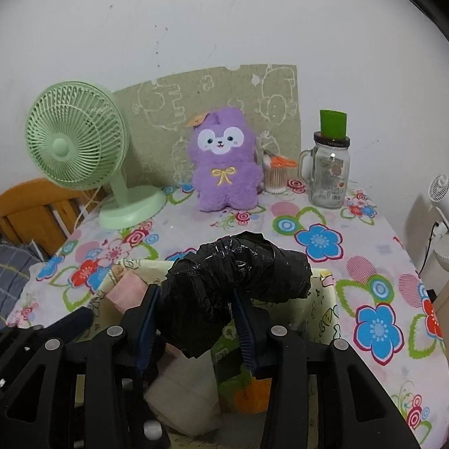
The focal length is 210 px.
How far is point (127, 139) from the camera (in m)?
0.317
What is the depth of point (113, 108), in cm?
26.5
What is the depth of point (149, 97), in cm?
41.3
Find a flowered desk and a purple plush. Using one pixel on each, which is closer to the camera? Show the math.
Flowered desk: at (370, 276), depth: about 22.1 cm
Purple plush: at (225, 162), depth: about 37.0 cm
Comparison: 22.1 < 37.0
Closer: flowered desk
